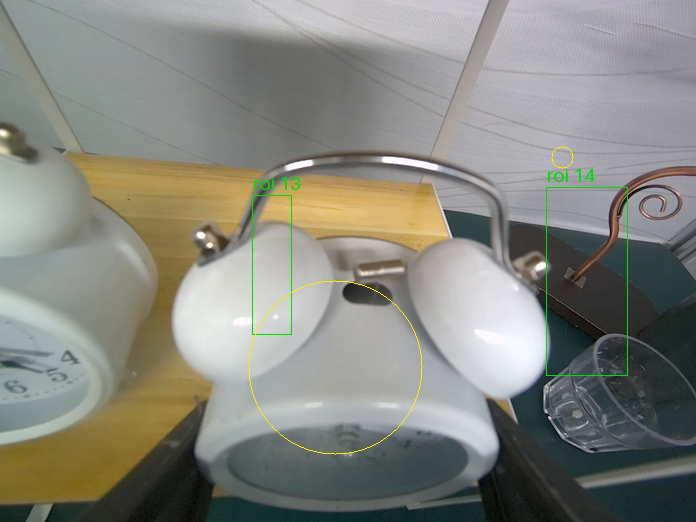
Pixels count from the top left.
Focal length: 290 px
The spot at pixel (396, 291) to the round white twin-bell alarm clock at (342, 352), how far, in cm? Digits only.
2.1
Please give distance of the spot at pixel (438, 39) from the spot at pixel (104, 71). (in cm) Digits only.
43.0
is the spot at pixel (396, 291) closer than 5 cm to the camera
No
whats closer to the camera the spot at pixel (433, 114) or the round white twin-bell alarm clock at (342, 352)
round white twin-bell alarm clock at (342, 352)
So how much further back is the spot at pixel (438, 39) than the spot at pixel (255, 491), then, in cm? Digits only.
25.8
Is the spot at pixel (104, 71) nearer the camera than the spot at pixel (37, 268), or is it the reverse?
spot at pixel (37, 268)
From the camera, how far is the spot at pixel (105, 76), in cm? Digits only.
37.5
